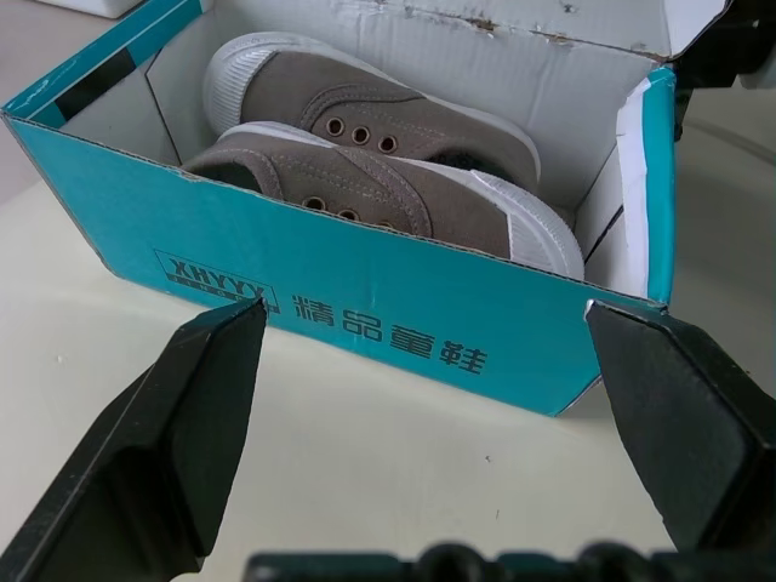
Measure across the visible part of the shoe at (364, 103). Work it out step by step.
Real size ≈ 15.6 cm
Endpoints: (206, 75), (525, 133)
Apparent size = √((525 − 206)² + (133 − 75)²) = 324 px
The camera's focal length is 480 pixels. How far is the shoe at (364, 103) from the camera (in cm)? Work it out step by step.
Distance = focal length × real size / apparent size = 480 × 15.6 / 324 = 23.1 cm
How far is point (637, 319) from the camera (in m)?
0.09
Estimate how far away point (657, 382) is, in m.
0.08
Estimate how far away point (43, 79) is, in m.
0.17
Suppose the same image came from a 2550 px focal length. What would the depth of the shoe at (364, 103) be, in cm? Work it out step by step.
Distance = focal length × real size / apparent size = 2550 × 15.6 / 324 = 122.8 cm
